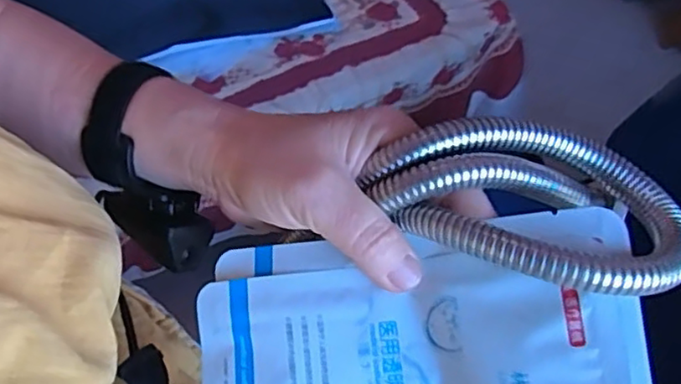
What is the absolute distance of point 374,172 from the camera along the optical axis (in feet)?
0.876

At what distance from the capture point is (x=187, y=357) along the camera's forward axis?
1.278 ft

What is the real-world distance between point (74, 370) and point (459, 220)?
0.515 ft

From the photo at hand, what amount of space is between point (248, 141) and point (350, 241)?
2.47 inches

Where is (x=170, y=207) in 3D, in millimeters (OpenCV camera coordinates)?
(-94, 9, 340)

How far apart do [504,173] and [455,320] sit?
6.1 cm

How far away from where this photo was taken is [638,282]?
0.761 ft

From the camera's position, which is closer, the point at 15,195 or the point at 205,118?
the point at 15,195

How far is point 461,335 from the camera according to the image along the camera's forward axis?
251 millimetres

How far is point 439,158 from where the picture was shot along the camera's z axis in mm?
258

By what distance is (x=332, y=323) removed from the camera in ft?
0.864

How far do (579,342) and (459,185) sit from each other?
72 millimetres

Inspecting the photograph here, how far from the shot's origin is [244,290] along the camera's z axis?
0.899 ft

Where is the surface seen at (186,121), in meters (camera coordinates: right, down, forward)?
(-0.072, -0.032, 0.290)

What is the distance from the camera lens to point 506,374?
24.0 centimetres

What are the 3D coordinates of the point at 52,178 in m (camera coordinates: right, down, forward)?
(-0.127, -0.006, 0.265)

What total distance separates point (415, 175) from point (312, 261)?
58 mm

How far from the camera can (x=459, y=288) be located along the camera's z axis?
258 mm
